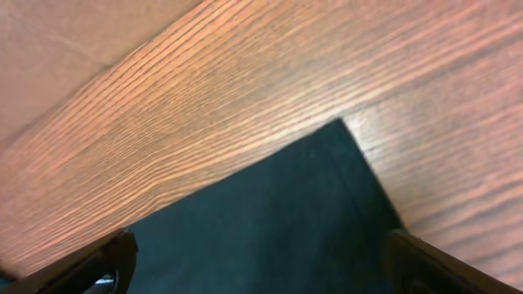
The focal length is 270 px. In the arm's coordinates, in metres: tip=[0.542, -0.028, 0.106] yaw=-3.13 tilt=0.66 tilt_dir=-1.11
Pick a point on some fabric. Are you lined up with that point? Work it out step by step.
Fabric: pixel (276, 232)
Going straight down, the gripper lands at: (307, 214)
Error right in the picture: about -0.024 m
Error up in the picture: about -0.015 m
Picture right, in the arm's axes = (cos(yaw), sin(yaw)) = (cos(-3.13), sin(-3.13)) = (-1.000, -0.012)
Picture up, in the arm's axes = (-sin(yaw), cos(yaw)) = (0.012, -1.000)
Move = error right * picture right + error up * picture up = -0.024 * (-1.000, -0.012) + (-0.015) * (0.012, -1.000) = (0.024, 0.015) m
Target = tip + move = (0.542, -0.028) + (0.024, 0.015) = (0.566, -0.013) m
Length of the move = sqrt(0.024^2 + 0.015^2) = 0.028 m
Lined up (within 0.02 m)? 0.028 >= 0.02, so no
